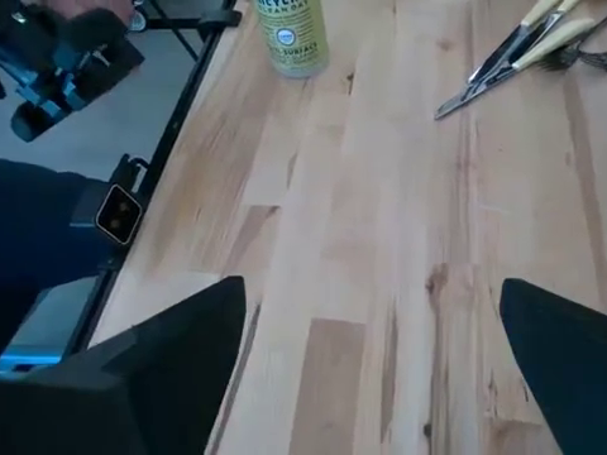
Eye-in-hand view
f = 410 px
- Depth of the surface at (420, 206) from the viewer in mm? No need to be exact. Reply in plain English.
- In camera coordinates, the surface at (420, 206) has a depth of 360 mm.
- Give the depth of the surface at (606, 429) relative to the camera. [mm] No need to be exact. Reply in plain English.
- The camera sees the surface at (606, 429) at a depth of 67 mm.
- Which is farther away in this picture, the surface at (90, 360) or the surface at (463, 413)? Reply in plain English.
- Between the surface at (463, 413) and the surface at (90, 360), the one that lies farther from the camera is the surface at (463, 413).
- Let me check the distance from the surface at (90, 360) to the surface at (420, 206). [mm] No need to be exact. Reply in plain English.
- Taking depth into account, the surface at (90, 360) and the surface at (420, 206) are 328 mm apart.
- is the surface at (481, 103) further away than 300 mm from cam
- Yes
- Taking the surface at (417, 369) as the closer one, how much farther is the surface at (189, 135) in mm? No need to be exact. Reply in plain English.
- The offset in depth of the surface at (189, 135) relative to the surface at (417, 369) is 168 mm.
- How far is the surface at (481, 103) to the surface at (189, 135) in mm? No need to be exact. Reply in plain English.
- The vector from the surface at (481, 103) to the surface at (189, 135) has a length of 313 mm.
